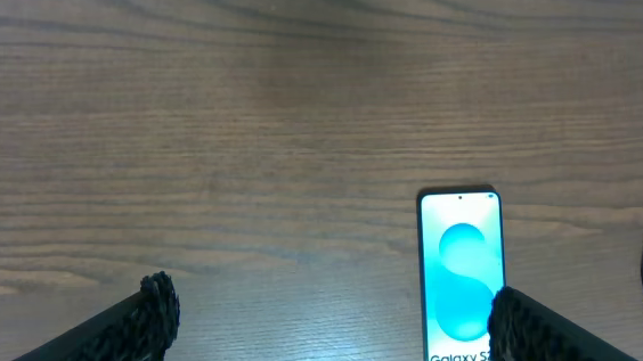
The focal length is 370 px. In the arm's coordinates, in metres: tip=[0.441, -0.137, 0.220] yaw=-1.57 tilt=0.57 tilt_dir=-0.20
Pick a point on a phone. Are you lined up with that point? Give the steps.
Phone: pixel (460, 211)
Spot straight below the gripper: (299, 244)
Offset right in the image: about 0.139 m
Offset up in the image: about 0.029 m
Image right, in the arm's axes = (cos(yaw), sin(yaw)) = (cos(-1.57), sin(-1.57)) = (0.001, -1.000)
Image up, in the arm's axes = (-sin(yaw), cos(yaw)) = (1.000, 0.001)
Move = offset right * image right + offset up * image up = 0.139 * (0.001, -1.000) + 0.029 * (1.000, 0.001) = (0.029, -0.139) m
New position = tip + move = (0.441, -0.137) + (0.029, -0.139) = (0.470, -0.276) m
Length of the move = sqrt(0.029^2 + (-0.139)^2) = 0.142 m
Lined up (within 0.02 m)? 0.142 >= 0.02, so no
